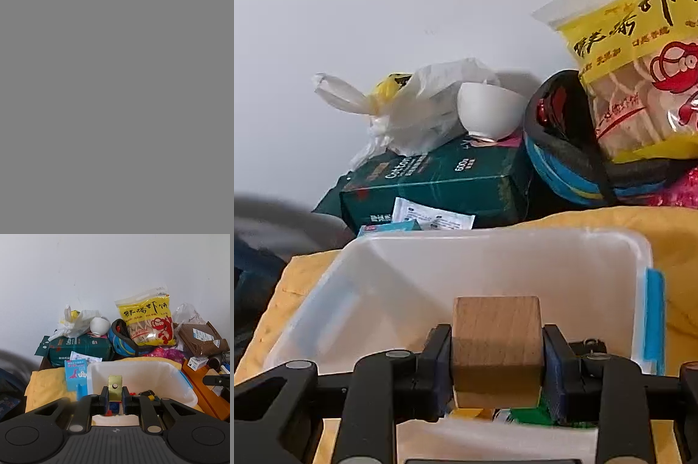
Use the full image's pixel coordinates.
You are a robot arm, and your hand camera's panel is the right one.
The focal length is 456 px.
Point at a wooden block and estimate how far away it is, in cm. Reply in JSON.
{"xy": [497, 351], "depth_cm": 12.2}
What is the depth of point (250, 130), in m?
0.87
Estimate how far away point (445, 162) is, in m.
0.63
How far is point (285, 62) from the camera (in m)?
0.75
